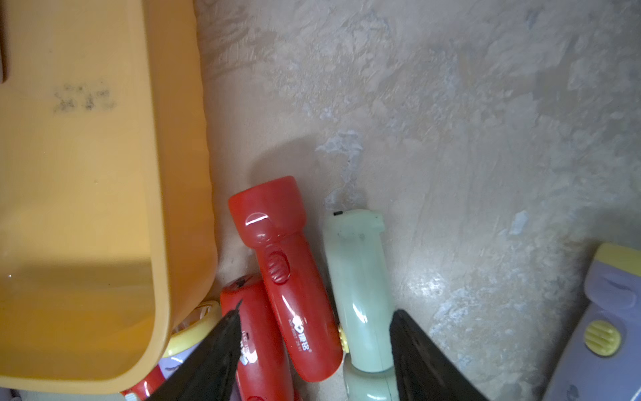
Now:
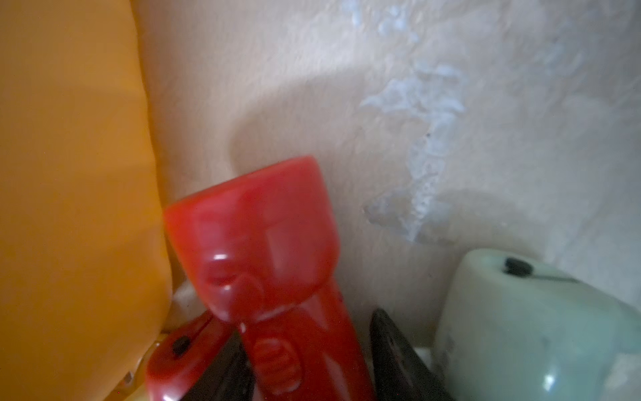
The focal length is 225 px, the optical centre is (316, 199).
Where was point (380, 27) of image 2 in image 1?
[320, 116]
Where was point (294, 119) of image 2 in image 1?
[284, 159]
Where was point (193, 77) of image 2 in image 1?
[232, 143]
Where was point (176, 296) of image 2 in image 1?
[216, 272]
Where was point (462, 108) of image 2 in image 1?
[361, 148]
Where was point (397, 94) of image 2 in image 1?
[332, 144]
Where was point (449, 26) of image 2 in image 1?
[349, 114]
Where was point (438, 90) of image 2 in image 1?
[349, 141]
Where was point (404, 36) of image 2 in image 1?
[331, 119]
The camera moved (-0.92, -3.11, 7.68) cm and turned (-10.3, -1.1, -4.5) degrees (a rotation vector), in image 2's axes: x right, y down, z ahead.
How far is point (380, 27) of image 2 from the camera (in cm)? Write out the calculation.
In image 1: (320, 116)
Lens distortion: small, but non-square pixels can throw off triangulation
Estimated depth ≈ 7.3 cm
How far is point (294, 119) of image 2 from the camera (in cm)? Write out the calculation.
In image 1: (284, 159)
Lens distortion: small
Corrected for the turn = (284, 159) rotated by (10.3, 1.1, 4.5) degrees = (292, 113)
Shift in y = 113 − 119 = -6 px, too small to triangulate
Estimated depth ≈ 8.5 cm
